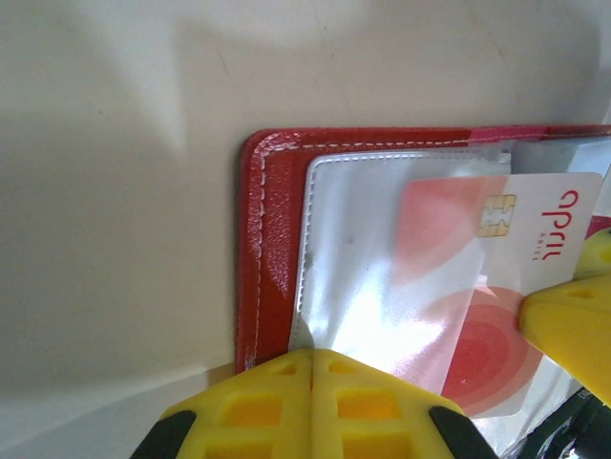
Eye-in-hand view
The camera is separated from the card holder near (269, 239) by 73 mm.
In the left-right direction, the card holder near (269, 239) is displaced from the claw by 9 mm to the left.
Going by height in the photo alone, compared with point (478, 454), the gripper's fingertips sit higher.
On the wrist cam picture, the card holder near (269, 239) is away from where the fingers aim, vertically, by 38 mm up.
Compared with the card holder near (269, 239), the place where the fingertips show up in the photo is lower.
